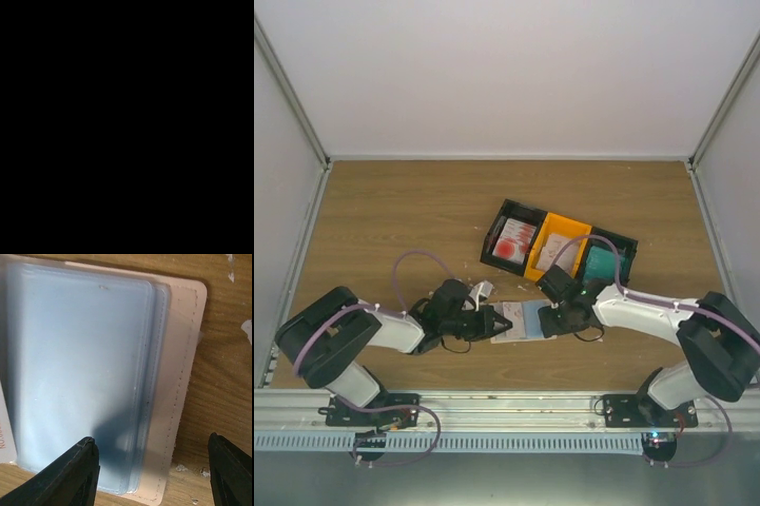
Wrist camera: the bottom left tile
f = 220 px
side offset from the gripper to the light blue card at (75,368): left 1.4 inches
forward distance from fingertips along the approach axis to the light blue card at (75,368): 0.7 inches
